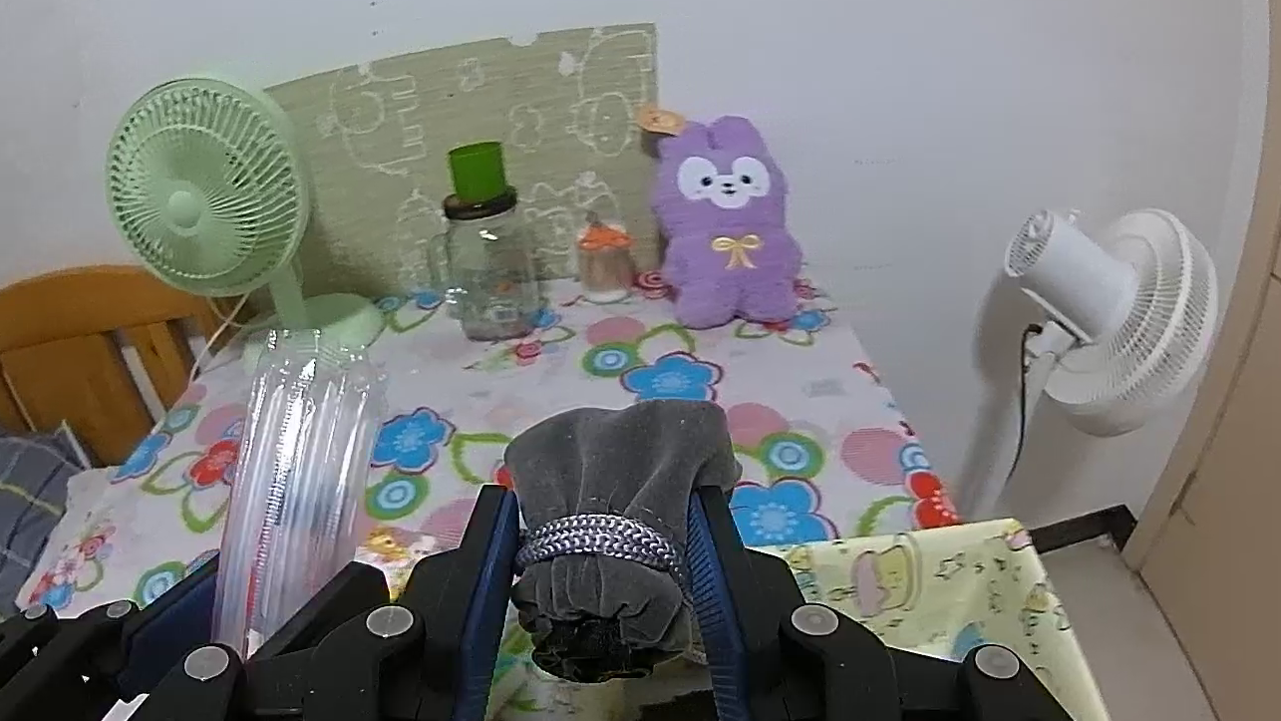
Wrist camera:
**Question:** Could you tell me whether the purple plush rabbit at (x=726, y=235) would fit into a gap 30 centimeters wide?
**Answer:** yes

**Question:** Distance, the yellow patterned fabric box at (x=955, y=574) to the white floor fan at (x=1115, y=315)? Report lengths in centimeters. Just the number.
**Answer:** 52.9

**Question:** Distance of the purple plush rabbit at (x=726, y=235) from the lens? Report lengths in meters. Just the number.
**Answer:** 0.558

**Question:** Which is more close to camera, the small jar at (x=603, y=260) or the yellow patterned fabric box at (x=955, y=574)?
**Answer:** yellow patterned fabric box

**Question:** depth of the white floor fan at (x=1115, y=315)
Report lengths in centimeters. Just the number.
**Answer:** 51.0

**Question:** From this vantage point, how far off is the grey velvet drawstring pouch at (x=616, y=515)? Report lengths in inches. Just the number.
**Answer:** 4.2

